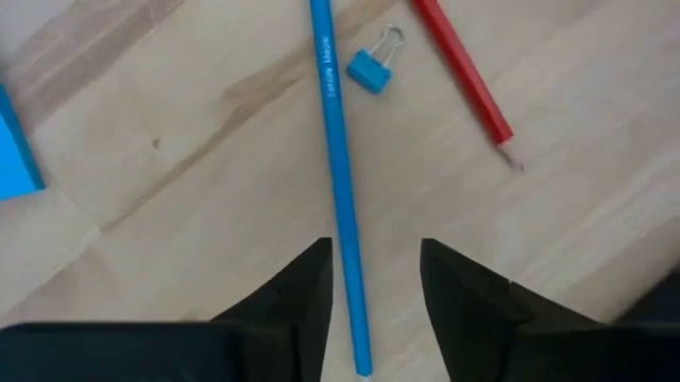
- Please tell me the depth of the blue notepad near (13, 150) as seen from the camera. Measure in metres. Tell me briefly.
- 0.126 m.
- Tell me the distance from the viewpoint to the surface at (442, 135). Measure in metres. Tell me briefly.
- Looks like 0.137 m.
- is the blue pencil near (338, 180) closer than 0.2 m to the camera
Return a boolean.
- True
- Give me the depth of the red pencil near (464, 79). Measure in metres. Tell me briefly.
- Somewhere near 0.131 m.
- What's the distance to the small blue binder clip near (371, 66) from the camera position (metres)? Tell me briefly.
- Approximately 0.128 m.
